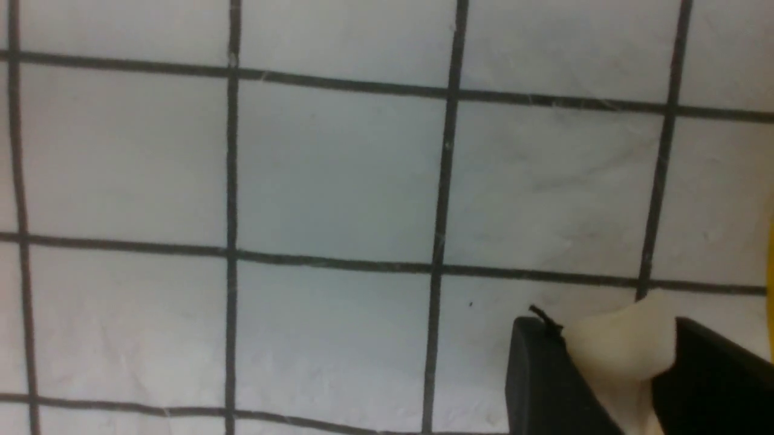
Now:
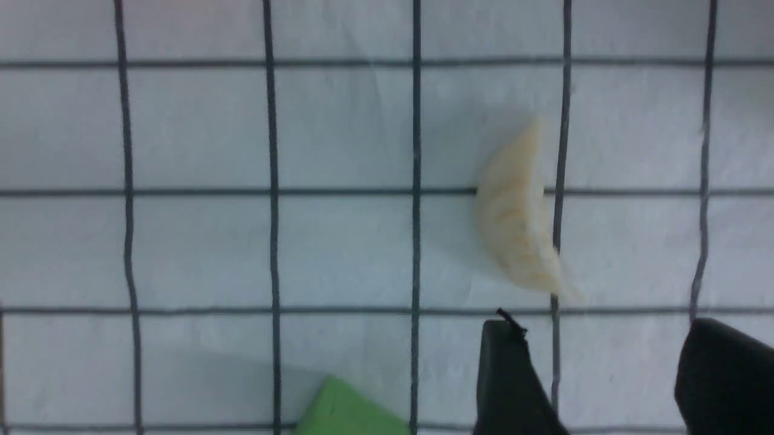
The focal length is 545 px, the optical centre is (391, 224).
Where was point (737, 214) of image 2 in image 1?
out of view
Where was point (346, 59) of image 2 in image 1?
[148, 402]
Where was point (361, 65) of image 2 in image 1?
[169, 411]
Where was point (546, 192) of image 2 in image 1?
out of view
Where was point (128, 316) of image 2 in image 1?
out of view
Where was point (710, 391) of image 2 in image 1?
on the gripper
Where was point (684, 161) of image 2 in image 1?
out of view
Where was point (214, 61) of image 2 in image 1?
out of view
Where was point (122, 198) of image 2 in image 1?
out of view
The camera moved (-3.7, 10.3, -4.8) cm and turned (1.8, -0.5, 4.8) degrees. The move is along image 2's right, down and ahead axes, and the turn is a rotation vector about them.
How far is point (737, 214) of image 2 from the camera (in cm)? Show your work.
In image 1: out of view, so can't triangulate
Depth ≈ 18.5 cm
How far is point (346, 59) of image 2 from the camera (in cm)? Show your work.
In image 1: (148, 402)
Lens distortion: small
With the camera's turn undone = (148, 402) rotated by (-1.8, 0.5, -4.8) degrees = (167, 440)
Parallax in y = 440 - 59 = 381 px
Pixels from centre = 440 - 224 = 216 px
Depth = (focal length · move down - pixels from centre · move ahead) / parallax = (545 · 10.3 - 216 · (-4.8)) / 381 = (5613.5 - (-1036.8)) / 381 = 6650.3 / 381 = 17.5 cm
